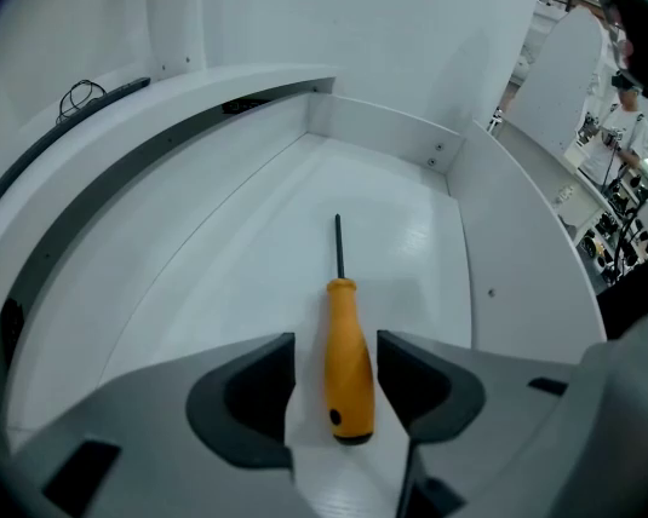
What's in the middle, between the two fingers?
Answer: It's a screwdriver with an orange handle.
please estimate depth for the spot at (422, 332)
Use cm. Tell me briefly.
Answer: Somewhere near 11.9 cm.
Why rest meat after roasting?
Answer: Resting helps the meat keep more of its juices when it's cut.
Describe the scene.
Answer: A camera looks past two dark-tipped gripper fingers into a white, box-like compartment, where a tool with an orange handle and a dark shaft lies. A thin dark cable is at the upper left. A cluttered area with a person partly in view is at the upper right.
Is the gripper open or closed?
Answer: The gripper is open.
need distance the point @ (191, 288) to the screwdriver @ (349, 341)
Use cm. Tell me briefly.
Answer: About 12.7 cm.
